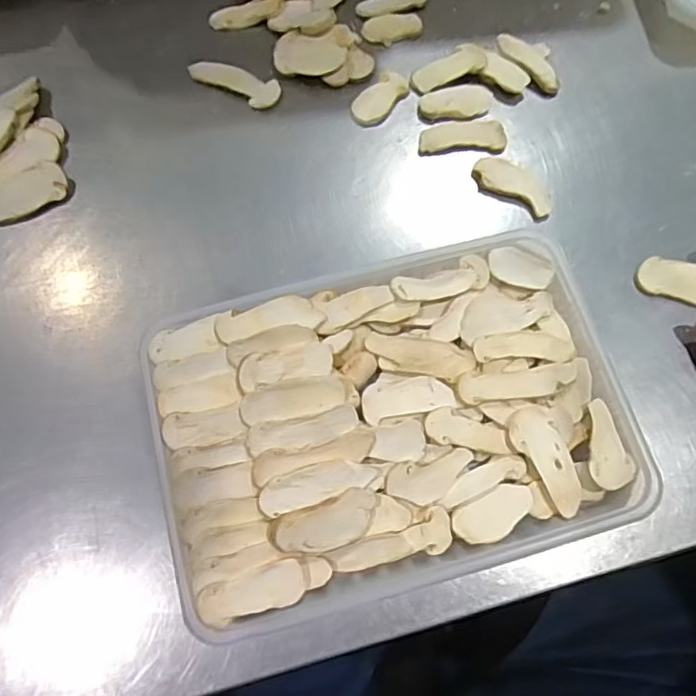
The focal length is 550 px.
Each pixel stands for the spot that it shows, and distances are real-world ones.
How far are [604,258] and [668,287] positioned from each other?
3.9 centimetres

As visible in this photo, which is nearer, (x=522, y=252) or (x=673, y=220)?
(x=522, y=252)

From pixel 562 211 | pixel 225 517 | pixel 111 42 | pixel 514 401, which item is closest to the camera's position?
pixel 225 517

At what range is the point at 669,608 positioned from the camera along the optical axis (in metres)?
0.368

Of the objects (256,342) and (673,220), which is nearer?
(256,342)

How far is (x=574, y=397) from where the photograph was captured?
0.953ft

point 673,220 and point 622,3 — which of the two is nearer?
point 673,220

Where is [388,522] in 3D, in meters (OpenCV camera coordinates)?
(0.020, 0.085, 0.270)

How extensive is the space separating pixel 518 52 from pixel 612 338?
201 millimetres

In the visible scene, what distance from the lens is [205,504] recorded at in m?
0.259

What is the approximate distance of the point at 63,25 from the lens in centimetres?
37.9

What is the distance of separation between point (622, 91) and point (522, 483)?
27.7 cm

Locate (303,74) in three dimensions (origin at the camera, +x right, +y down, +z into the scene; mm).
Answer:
(-29, -179, 362)

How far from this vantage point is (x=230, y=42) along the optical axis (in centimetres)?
37.3

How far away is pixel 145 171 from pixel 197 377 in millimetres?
149

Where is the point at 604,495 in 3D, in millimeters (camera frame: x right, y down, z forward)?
(129, 74, 279)

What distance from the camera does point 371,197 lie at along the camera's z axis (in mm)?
347

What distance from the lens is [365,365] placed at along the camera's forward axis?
0.958 ft

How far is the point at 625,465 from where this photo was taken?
27.4cm

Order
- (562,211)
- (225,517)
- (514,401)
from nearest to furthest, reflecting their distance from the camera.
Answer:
(225,517), (514,401), (562,211)

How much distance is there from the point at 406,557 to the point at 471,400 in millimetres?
84

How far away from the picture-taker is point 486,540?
265mm

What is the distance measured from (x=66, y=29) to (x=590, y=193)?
0.365 metres
